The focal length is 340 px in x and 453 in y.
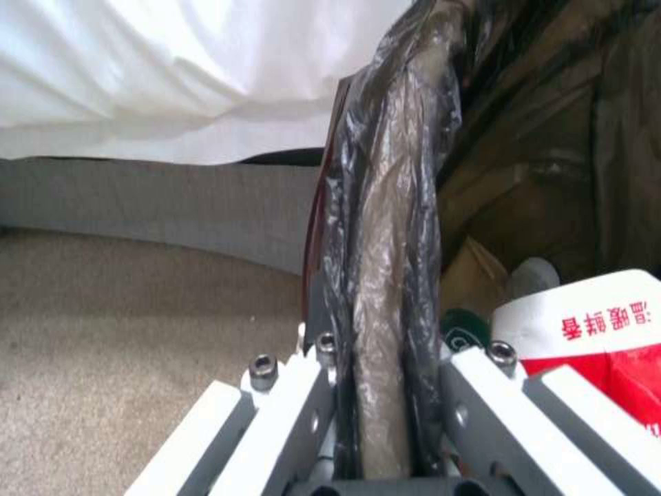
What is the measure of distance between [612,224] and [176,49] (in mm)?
333

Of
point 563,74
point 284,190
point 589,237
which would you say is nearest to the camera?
point 563,74

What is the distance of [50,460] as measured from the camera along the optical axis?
1.305 ft

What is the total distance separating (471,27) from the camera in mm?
127

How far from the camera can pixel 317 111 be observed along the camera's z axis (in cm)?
32.0

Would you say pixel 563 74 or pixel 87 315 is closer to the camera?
pixel 563 74

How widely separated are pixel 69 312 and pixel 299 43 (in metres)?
0.476

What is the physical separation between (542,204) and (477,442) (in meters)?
0.212

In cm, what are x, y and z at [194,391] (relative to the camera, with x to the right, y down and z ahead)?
(-18.2, 14.3, 44.9)

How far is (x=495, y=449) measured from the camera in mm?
76

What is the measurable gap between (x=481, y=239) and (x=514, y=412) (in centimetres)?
22.2

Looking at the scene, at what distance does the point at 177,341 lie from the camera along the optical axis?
0.487 m

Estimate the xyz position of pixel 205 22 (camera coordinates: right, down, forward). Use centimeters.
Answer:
(-9.3, -12.9, 25.1)

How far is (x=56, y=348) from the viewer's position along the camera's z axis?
0.469m

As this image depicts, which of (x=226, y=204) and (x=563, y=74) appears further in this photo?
(x=226, y=204)

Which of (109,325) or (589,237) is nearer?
(589,237)

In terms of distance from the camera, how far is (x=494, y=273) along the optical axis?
273 millimetres

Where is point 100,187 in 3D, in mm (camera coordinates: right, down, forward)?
(-354, -72, 514)

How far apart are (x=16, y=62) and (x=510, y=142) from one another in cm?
37.6

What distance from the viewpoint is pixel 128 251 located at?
56.3 centimetres

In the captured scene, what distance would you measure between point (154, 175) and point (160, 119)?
0.658ft

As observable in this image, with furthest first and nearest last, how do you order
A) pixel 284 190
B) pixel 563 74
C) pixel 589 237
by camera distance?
pixel 284 190 > pixel 589 237 > pixel 563 74

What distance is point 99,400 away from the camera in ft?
1.433
